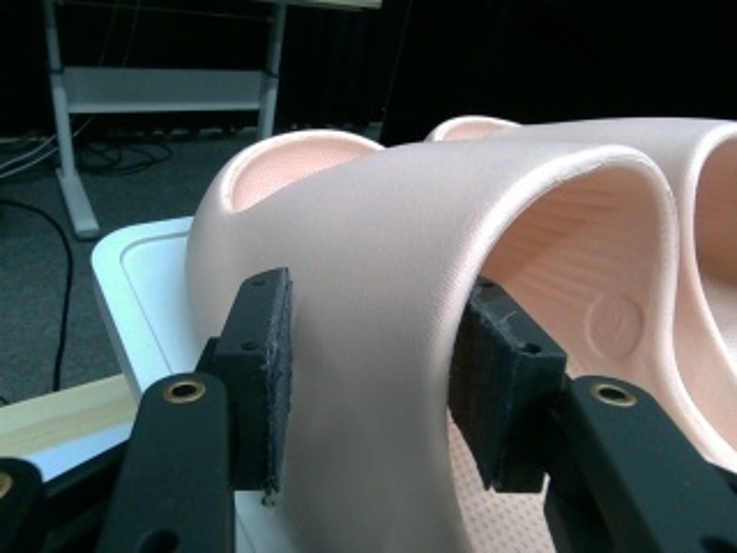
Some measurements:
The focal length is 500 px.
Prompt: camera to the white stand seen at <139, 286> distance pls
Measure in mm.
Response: 158

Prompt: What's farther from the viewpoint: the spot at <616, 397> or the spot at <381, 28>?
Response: spot at <381, 28>

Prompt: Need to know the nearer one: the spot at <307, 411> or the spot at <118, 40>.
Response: spot at <307, 411>

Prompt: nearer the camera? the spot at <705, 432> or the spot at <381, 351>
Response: spot at <381, 351>

